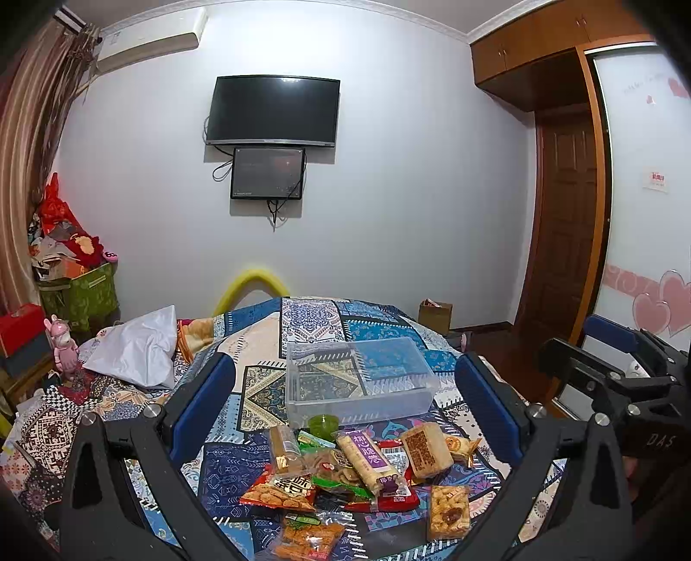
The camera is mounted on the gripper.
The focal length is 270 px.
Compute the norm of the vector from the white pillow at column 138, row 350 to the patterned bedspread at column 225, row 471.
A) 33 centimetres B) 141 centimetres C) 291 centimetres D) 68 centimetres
D) 68 centimetres
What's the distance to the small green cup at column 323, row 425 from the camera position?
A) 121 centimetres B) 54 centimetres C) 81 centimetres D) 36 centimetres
D) 36 centimetres
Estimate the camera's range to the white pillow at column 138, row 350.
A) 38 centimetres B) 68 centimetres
B) 68 centimetres
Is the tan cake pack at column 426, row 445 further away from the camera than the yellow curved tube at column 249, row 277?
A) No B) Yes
A) No
